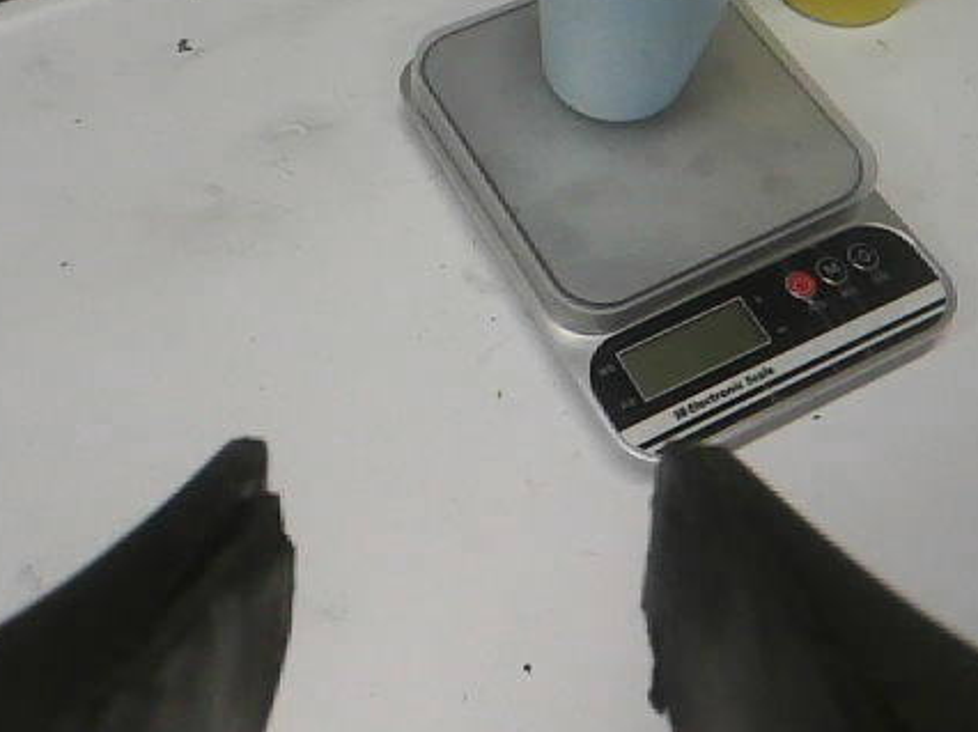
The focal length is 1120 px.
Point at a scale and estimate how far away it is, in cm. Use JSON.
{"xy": [717, 274], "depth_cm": 41.1}
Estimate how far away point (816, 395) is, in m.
0.402
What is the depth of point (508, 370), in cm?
41.9
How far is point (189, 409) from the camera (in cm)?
40.7
